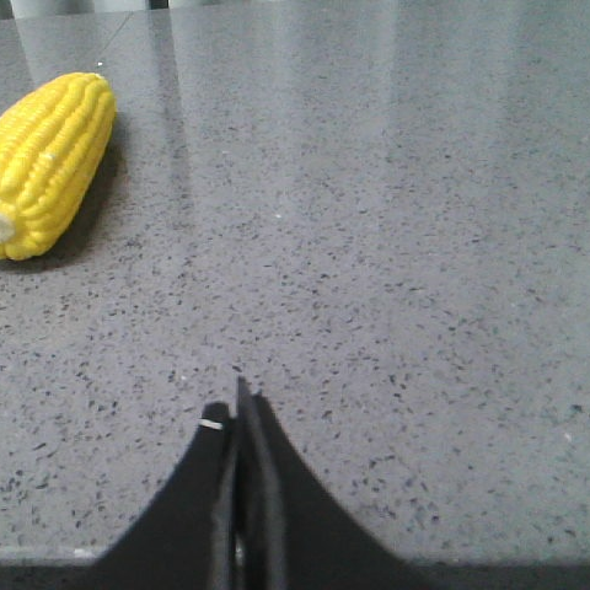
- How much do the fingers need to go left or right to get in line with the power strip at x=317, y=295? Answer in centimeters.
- No power strip in view
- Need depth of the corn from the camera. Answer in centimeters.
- 24.4 cm
